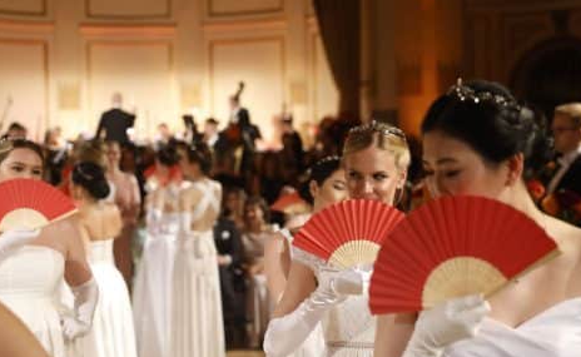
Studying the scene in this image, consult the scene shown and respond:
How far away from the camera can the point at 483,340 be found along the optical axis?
81.5 inches

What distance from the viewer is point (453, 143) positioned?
6.92 feet

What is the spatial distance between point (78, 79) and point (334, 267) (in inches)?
601

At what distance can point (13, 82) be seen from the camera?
1762cm

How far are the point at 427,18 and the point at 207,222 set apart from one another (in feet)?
22.8

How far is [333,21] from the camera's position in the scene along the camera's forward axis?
15485 millimetres

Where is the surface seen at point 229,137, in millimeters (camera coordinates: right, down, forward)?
(-673, -459, 13297)

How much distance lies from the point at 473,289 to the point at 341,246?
3.99 feet

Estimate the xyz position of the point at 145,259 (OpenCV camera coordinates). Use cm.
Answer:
(-105, 59, 870)

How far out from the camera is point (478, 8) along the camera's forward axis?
1513 cm

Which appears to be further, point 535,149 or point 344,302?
point 344,302

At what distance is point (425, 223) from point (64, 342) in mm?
3113

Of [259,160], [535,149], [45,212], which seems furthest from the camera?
[259,160]

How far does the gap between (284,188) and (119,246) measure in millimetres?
1733

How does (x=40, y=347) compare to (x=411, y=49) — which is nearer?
(x=40, y=347)

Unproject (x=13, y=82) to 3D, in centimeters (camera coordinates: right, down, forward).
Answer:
(-406, -141, 1762)

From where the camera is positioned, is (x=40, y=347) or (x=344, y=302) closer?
(x=40, y=347)

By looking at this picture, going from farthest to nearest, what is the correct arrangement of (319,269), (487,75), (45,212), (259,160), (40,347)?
(487,75) > (259,160) > (45,212) > (319,269) > (40,347)

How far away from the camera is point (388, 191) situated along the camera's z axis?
333 cm

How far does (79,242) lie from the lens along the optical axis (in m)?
4.76

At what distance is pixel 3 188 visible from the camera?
428 centimetres

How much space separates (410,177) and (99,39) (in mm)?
11205

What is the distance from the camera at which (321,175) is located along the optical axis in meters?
4.32
